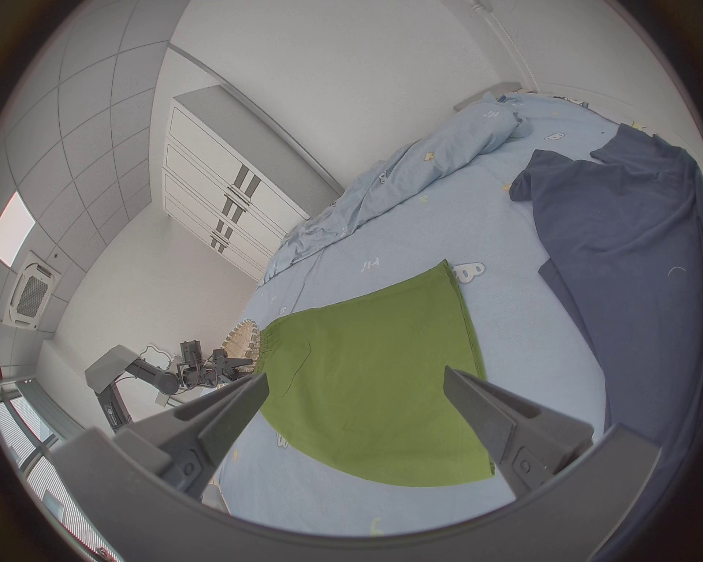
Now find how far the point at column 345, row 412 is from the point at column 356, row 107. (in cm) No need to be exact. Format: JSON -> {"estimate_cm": 168}
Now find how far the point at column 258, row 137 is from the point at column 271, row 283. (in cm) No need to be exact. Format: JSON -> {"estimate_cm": 120}
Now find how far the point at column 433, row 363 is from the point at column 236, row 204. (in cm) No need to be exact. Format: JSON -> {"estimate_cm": 186}
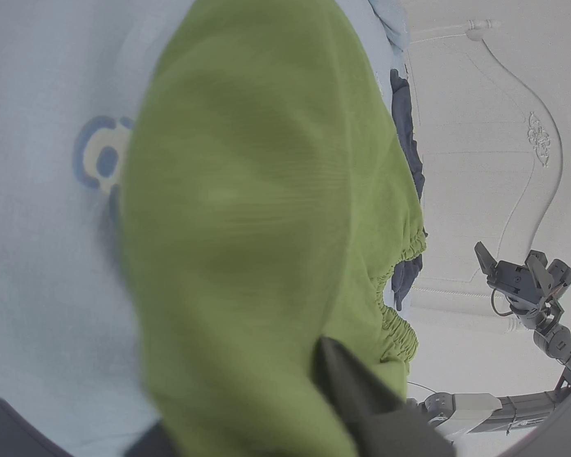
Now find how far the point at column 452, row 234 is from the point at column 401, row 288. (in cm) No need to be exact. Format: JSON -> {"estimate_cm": 40}
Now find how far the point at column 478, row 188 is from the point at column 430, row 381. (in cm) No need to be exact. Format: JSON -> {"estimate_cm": 77}
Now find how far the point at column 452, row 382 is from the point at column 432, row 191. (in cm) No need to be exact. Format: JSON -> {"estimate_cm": 76}
